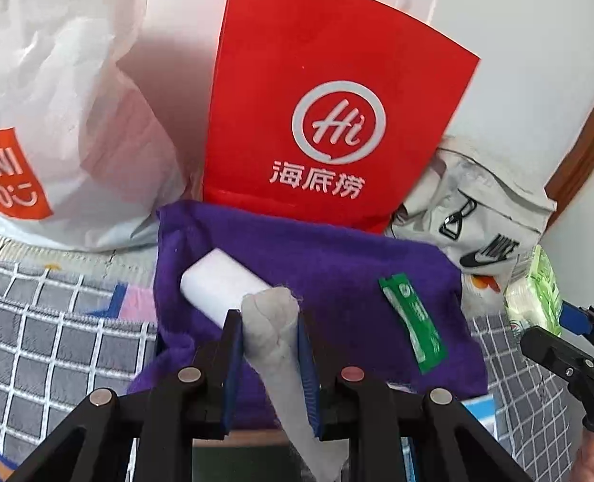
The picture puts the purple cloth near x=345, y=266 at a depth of 0.342 m.
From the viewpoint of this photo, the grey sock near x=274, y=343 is 0.104 m away.
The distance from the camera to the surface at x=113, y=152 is 0.174 m.
